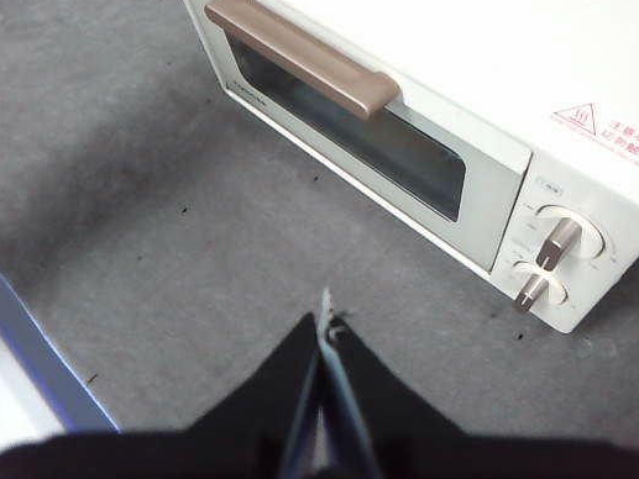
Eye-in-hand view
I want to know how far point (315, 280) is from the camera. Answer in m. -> 0.458 m
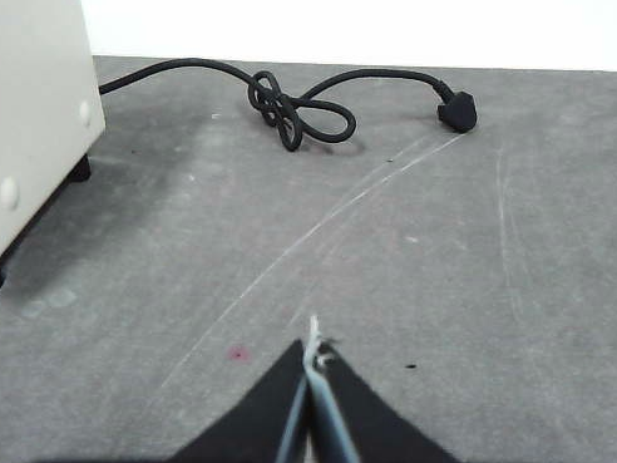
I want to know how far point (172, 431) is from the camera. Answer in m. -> 0.247 m
